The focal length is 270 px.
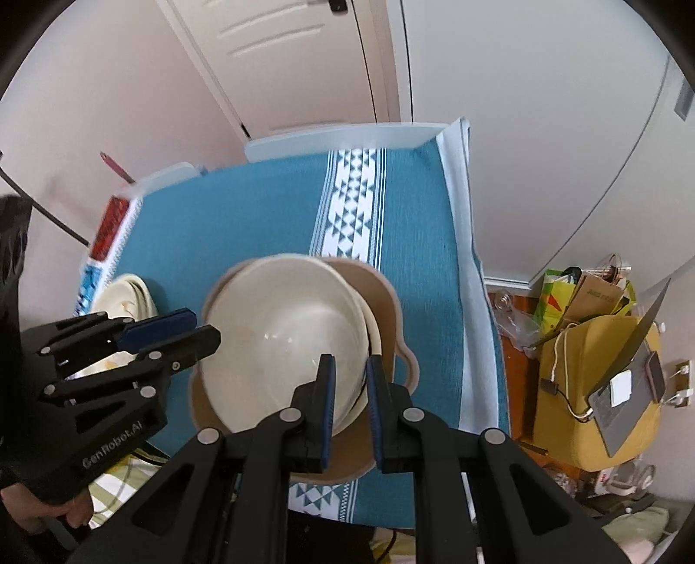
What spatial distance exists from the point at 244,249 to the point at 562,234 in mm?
777

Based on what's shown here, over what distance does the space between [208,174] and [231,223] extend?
13.7 cm

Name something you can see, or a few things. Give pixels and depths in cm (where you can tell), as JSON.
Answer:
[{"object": "tan handled dish", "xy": [382, 304], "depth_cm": 15.3}, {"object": "yellow chair", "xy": [578, 391]}]

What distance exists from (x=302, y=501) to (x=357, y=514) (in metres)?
0.05

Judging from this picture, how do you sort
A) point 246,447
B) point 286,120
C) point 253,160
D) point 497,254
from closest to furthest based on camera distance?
point 246,447, point 253,160, point 497,254, point 286,120

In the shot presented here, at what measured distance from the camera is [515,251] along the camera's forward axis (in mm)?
698

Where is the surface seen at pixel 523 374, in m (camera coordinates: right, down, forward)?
(0.652, 0.291, 0.782)

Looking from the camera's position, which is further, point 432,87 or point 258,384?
point 432,87

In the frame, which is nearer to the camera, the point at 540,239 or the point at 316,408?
the point at 316,408

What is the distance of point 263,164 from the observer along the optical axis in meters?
0.33

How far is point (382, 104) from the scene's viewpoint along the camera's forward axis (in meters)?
1.08

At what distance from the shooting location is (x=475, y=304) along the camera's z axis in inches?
6.99

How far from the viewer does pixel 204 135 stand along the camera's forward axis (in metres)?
1.07

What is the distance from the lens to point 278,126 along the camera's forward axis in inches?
50.00

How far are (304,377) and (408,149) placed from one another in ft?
0.92

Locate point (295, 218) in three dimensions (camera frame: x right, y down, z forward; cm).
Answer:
(-5.5, -8.5, 28.5)

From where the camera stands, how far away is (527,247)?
66.2 cm

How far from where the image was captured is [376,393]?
0.09m
